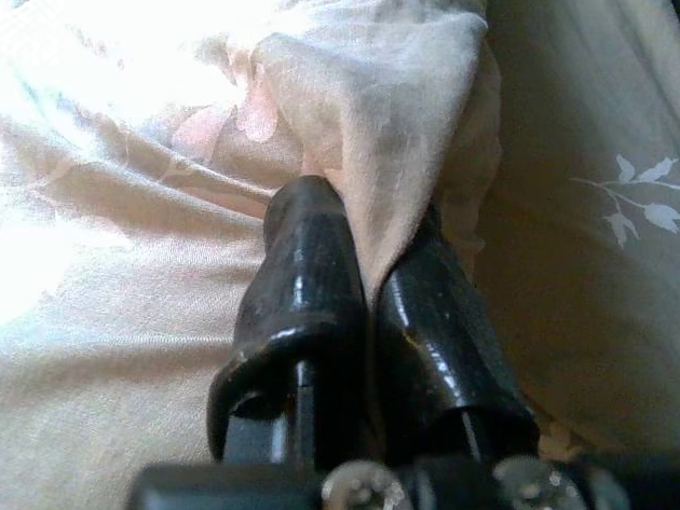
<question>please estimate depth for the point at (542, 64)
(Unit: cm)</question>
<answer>Measured from the camera, the point at (542, 64) is 35.9 cm away.</answer>
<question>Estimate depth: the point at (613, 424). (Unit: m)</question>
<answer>Relative to the camera, the point at (613, 424) sits at a depth of 0.254 m.</answer>
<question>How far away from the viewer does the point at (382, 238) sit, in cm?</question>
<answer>The distance from the camera to the point at (382, 238) is 6.0 cm.</answer>
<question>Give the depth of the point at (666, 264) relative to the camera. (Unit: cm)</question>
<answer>The point at (666, 264) appears at a camera distance of 28.2 cm.</answer>
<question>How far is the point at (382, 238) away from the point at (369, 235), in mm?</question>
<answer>A string stretched from the point at (382, 238) to the point at (369, 235) would measure 2 mm.</answer>
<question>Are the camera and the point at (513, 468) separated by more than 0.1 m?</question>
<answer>No.</answer>
